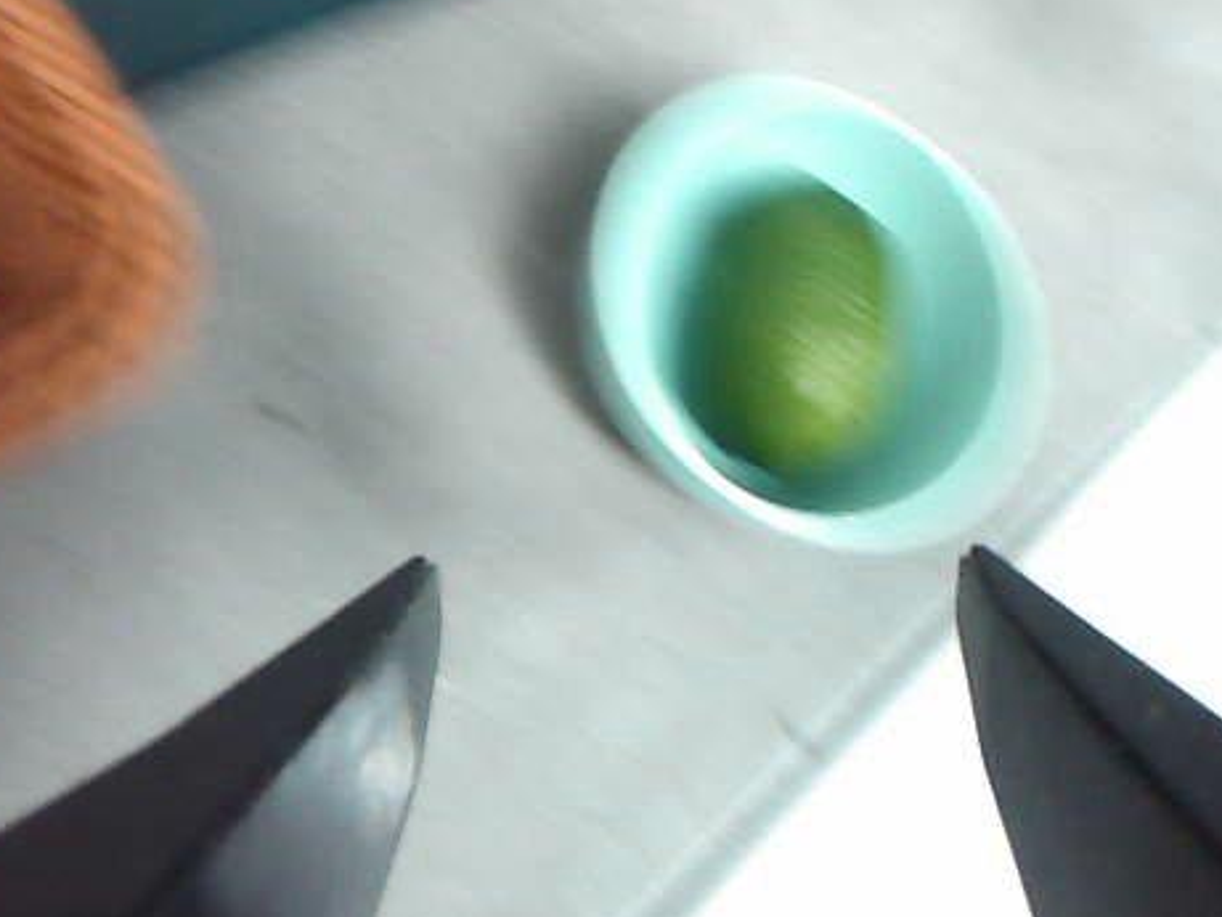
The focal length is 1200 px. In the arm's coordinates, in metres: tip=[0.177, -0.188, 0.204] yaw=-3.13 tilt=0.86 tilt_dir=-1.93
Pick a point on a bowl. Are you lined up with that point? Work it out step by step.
Bowl: at (955, 300)
Where the gripper would land if lowered vertically: (397, 736)
Error right in the image ≈ 0.135 m
Error up in the image ≈ 0.115 m
Image right, in the arm's axes = (cos(yaw), sin(yaw)) = (cos(-3.13), sin(-3.13)) = (-1.000, -0.012)
Image up, in the arm's axes = (-sin(yaw), cos(yaw)) = (0.012, -1.000)
Move = error right · image right + error up · image up = 0.135 · (-1.000, -0.012) + 0.115 · (0.012, -1.000) = (-0.134, -0.117) m
New position = tip + move = (0.177, -0.188) + (-0.134, -0.117) = (0.043, -0.305) m
Distance to move = √((-0.134)² + (-0.117)²) = 0.178 m
Lined up (within 0.02 m)? 0.178 ≥ 0.02, so no
